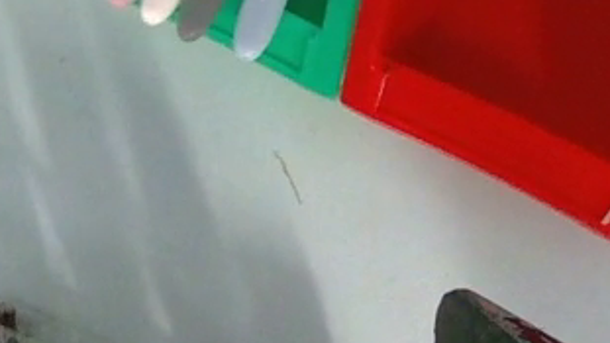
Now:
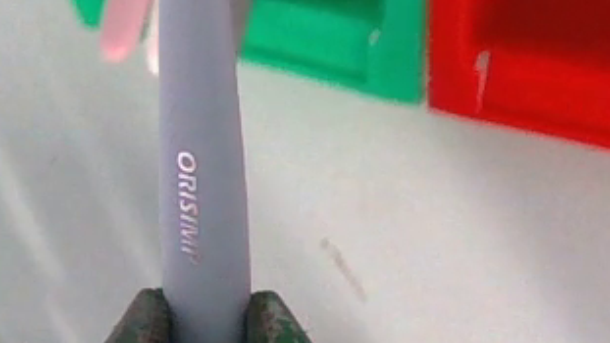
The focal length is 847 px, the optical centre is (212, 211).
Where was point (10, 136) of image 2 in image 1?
[27, 39]
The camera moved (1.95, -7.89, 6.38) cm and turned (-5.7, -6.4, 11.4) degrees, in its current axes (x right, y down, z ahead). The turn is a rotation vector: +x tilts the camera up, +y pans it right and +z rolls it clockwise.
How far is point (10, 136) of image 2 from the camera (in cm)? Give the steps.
Match in image 1: (27, 39)
Lens distortion: small
Without the rotation = (27, 39) rotated by (5.7, 6.4, -11.4) degrees = (82, -15)
Disparity in y = -15 − 136 = -151 px
Pixels from centre = -15 − 211 = -226 px
Depth = (focal length × move down − pixels from centre × move ahead) / disparity = (847 × (-7.89) − (-226) × 6.38) / (-151) = (-6682.83 − (-1441.88)) / (-151) = -5240.95 / (-151) = 34.7 cm
